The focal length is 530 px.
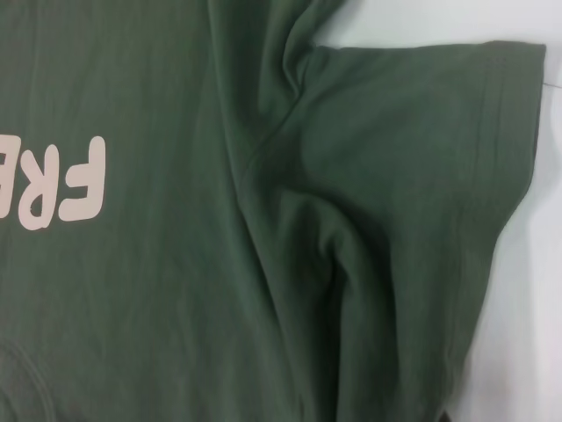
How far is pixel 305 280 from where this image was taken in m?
0.219

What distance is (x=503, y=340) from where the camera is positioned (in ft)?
0.638

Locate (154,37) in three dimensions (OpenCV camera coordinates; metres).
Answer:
(-0.072, -0.096, 0.293)

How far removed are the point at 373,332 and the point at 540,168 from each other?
8.7 cm

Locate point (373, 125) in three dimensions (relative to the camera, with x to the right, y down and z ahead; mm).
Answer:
(37, -37, 225)

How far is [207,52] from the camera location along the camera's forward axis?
274 mm

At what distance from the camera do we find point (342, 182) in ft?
0.748

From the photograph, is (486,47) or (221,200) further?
(221,200)

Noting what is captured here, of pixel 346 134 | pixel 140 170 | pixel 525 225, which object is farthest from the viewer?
pixel 140 170

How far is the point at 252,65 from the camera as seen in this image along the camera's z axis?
250 mm

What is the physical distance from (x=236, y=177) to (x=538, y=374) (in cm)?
14.3

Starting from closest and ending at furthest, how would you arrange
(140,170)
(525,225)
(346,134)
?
(525,225)
(346,134)
(140,170)

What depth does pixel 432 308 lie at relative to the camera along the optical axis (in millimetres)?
198

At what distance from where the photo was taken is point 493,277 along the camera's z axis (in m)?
0.199

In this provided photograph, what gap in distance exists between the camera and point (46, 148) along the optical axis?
323 millimetres

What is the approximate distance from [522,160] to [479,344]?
0.226 ft

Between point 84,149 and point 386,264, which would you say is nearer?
point 386,264

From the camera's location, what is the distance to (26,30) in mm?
347

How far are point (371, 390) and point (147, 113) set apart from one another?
0.183 metres

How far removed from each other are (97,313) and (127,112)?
11.0cm

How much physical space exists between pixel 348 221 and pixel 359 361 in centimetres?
5.6

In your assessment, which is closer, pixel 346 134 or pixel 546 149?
pixel 546 149

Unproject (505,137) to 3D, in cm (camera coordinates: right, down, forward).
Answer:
(8.0, -2.8, 19.7)
